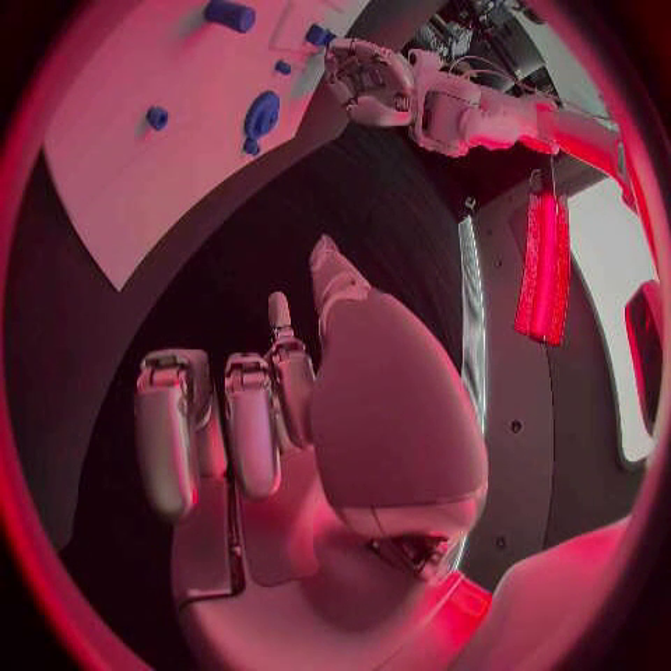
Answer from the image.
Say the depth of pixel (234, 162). about 22.5 centimetres
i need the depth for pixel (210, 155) about 17.0 centimetres
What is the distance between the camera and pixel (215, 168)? about 19.7 centimetres
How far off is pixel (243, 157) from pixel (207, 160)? about 8.4 centimetres
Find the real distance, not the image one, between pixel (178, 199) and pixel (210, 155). about 5.9 centimetres
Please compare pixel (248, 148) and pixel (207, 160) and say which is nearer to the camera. pixel (207, 160)
